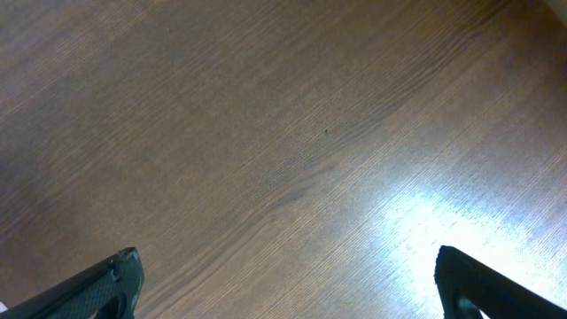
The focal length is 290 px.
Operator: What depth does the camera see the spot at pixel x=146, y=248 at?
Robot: 31.3 centimeters
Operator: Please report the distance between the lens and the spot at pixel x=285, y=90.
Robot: 34.6 centimeters
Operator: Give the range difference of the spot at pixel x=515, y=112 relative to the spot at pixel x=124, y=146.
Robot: 6.0 centimeters
